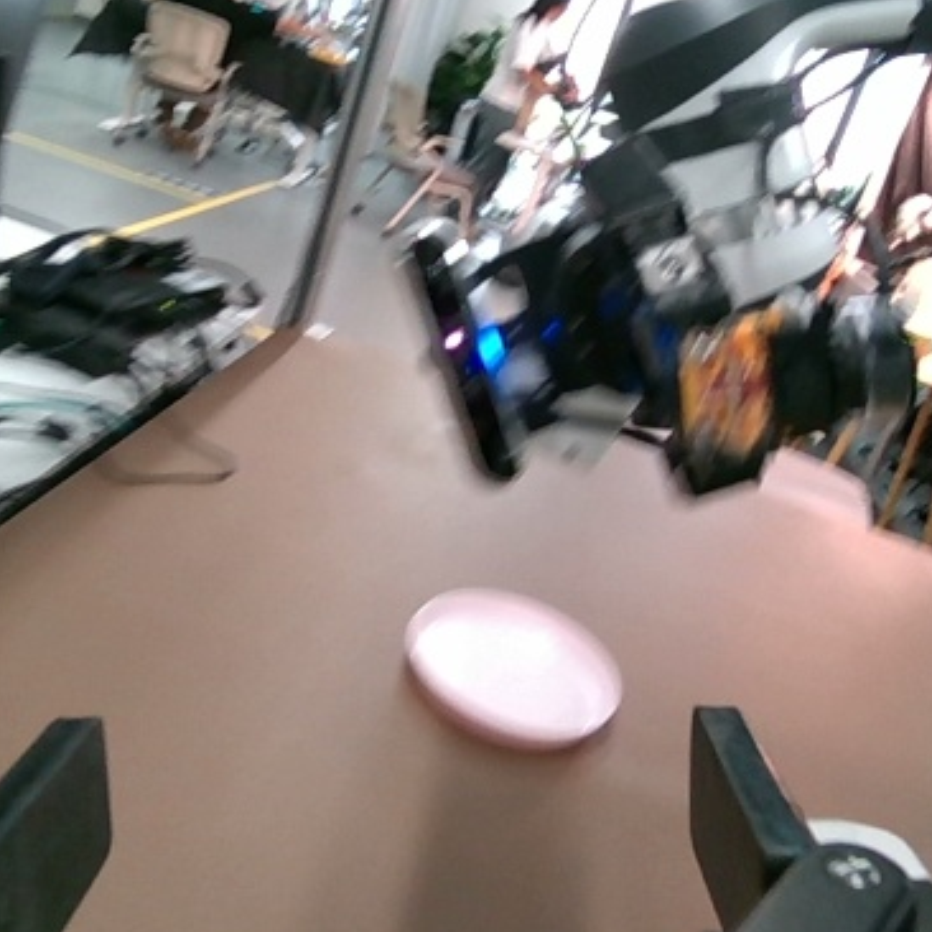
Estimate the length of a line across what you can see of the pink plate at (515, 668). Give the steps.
True size ≈ 18.7 cm
Opposite edges: (409, 620), (610, 720)
Size in the image = sqrt((610 - 409)^2 + (720 - 620)^2) = 225 px
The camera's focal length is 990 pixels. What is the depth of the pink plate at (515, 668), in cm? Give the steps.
Depth = focal length * true size / size in the image = 990 * 18.7 / 225 = 82.3 cm
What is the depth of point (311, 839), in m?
0.623
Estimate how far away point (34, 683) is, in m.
0.670
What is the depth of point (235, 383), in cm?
126.7
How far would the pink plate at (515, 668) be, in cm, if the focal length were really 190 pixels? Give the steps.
Depth = focal length * true size / size in the image = 190 * 18.7 / 225 = 15.8 cm
